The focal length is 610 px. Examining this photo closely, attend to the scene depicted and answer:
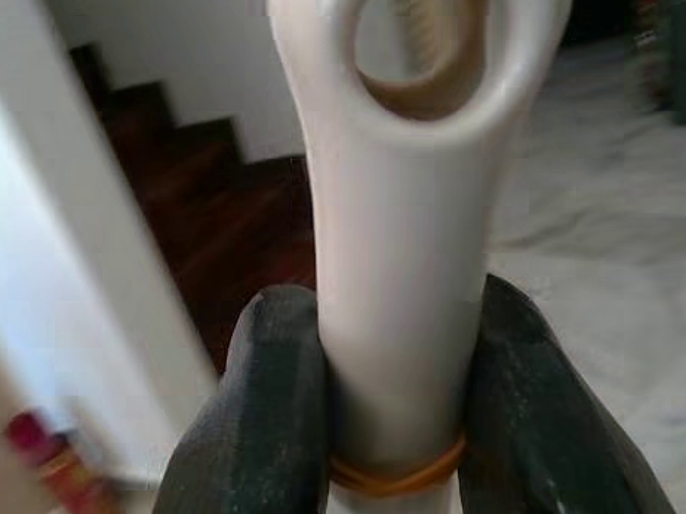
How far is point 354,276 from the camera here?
2.64 inches

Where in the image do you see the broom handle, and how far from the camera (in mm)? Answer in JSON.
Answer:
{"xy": [408, 218], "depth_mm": 62}

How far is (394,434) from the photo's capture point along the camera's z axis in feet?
0.250

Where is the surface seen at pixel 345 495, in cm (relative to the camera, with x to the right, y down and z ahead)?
(0.0, 3.3, 8.3)

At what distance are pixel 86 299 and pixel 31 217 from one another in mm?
158

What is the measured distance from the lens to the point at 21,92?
2.750ft

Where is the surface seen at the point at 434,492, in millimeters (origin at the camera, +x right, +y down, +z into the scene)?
(13, 34, 85)

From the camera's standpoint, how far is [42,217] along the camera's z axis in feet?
3.072

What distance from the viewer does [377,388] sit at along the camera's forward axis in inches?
2.86

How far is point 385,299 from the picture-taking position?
0.067m

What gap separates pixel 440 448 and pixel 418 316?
23 millimetres

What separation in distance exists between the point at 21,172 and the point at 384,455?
3.177ft

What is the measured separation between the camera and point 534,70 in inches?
2.48

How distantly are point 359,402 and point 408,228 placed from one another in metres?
0.024

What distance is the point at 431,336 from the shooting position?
69 mm

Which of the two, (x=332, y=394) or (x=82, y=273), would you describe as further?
(x=82, y=273)
